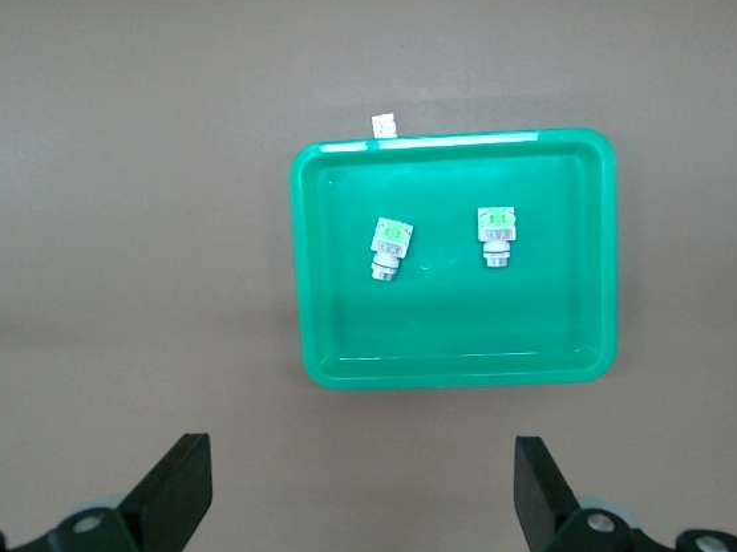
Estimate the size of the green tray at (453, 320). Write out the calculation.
Real size: about 32.8 cm
Opposite edges: (297, 268), (615, 253)
Apparent size = sqrt((615 - 297)^2 + (268 - 253)^2) = 318 px
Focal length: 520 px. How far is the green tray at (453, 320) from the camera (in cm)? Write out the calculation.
Distance from the camera = focal length * real size / apparent size = 520 * 32.8 / 318 = 53.6 cm
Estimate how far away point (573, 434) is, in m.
0.578
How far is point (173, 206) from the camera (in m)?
0.566
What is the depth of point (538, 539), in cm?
12.2
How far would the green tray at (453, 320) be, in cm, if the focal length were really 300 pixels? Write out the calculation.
Distance from the camera = focal length * real size / apparent size = 300 * 32.8 / 318 = 30.9 cm
